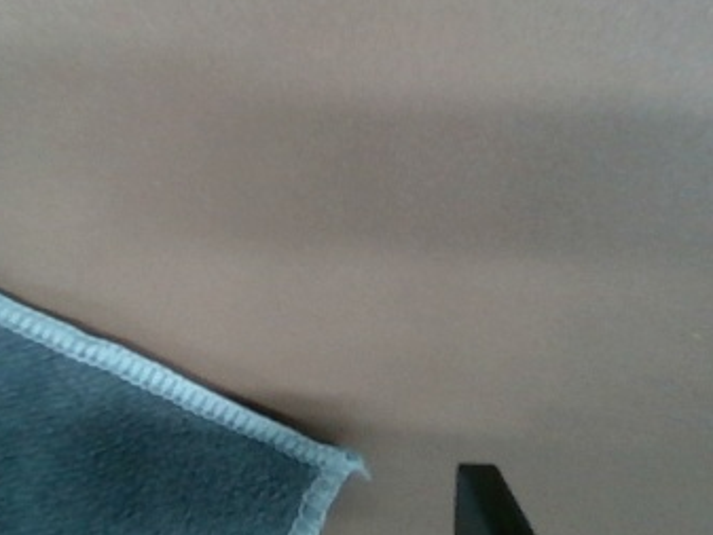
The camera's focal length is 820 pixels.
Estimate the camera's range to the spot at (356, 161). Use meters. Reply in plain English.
Its depth is about 0.169 metres.
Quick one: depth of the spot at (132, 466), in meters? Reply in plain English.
0.178 metres, roughly.
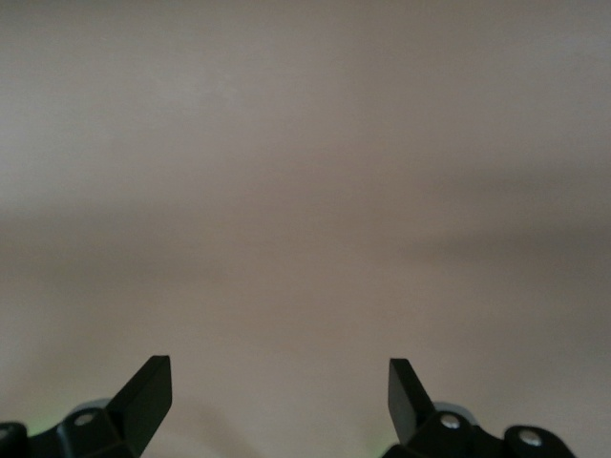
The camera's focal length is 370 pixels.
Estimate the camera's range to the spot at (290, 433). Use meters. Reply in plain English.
Its depth is about 0.691 metres.
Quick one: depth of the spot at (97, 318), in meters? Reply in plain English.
0.684 metres, roughly.
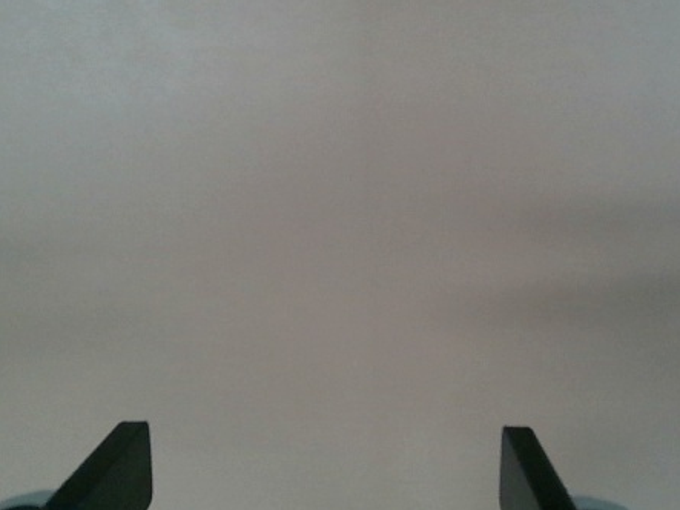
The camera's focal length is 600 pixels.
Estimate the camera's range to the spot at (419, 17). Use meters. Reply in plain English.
Its depth is about 0.528 metres.
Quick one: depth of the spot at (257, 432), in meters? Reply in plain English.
0.645 metres, roughly.
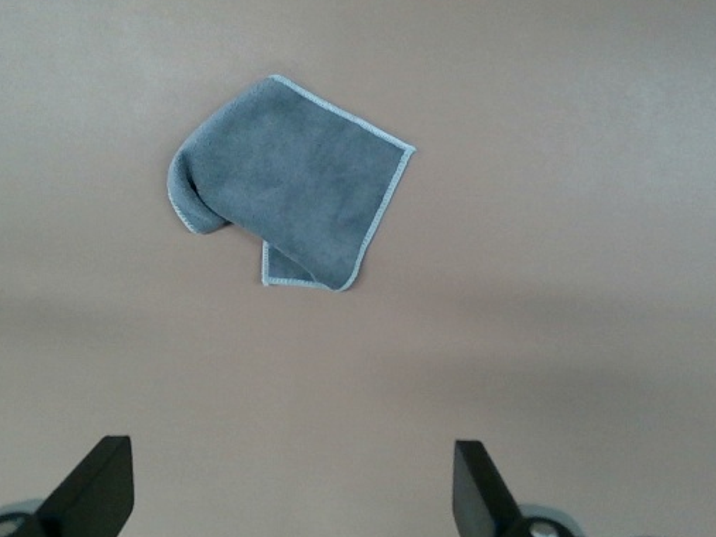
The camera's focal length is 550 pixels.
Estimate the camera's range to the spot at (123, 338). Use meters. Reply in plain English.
Its depth is about 0.547 metres.
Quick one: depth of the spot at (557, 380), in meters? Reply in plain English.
0.562 metres, roughly.
